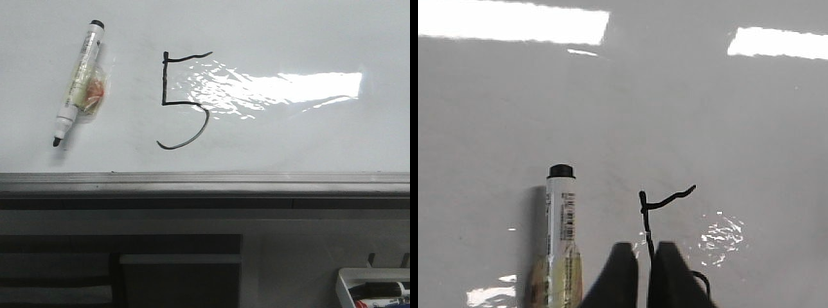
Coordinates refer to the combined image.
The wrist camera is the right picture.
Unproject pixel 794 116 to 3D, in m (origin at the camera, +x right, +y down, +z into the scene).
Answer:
(0.146, -0.032, 0.402)

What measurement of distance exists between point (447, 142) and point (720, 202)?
190mm

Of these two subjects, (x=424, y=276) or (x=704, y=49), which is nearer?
(x=424, y=276)

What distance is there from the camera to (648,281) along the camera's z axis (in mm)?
113

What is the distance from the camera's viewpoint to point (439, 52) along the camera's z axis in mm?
254

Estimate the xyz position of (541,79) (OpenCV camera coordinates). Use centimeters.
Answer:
(-4.8, -4.4, 28.2)

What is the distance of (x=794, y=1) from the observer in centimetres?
42.0

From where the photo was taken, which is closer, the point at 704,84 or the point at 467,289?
the point at 467,289

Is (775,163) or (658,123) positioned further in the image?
(775,163)

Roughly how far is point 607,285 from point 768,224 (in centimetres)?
30.1

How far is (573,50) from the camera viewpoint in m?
0.295

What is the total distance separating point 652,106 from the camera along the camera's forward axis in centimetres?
32.3

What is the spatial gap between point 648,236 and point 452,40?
162 mm

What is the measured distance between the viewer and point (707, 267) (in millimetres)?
330

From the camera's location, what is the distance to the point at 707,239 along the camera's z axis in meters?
0.333

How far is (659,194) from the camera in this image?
316 mm

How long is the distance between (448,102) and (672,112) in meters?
0.146
